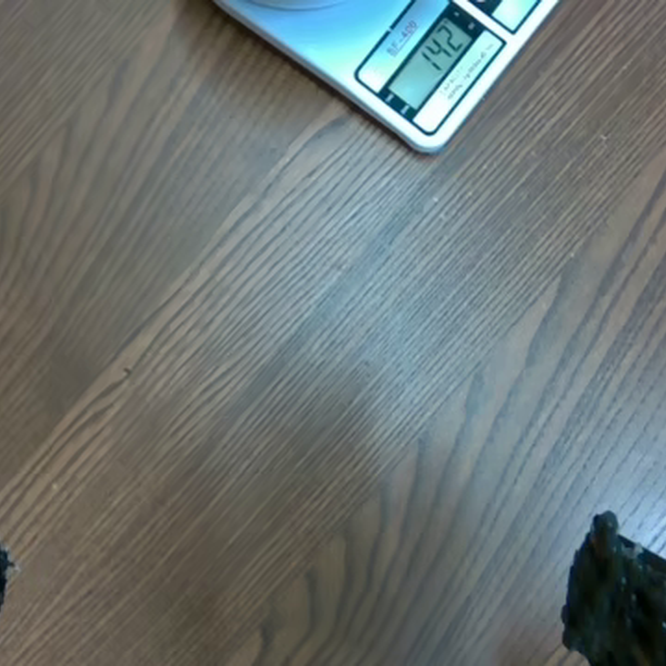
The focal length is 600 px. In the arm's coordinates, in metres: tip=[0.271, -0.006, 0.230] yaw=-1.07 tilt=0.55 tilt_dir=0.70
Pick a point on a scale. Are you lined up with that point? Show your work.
Scale: at (413, 56)
Going straight down, the gripper lands at: (339, 433)
Error right in the picture ~ 0.040 m
Error up in the picture ~ 0.207 m
Picture right, in the arm's axes = (cos(yaw), sin(yaw)) = (cos(-1.07), sin(-1.07)) = (0.480, -0.877)
Picture up, in the arm's axes = (-sin(yaw), cos(yaw)) = (0.877, 0.480)
Move = error right * picture right + error up * picture up = 0.040 * (0.480, -0.877) + 0.207 * (0.877, 0.480) = (0.201, 0.064) m
New position = tip + move = (0.271, -0.006) + (0.201, 0.064) = (0.472, 0.058) m
Distance to move = sqrt(0.201**2 + 0.064**2) = 0.211 m
Lined up (within 0.02 m)? 0.211 >= 0.02, so no
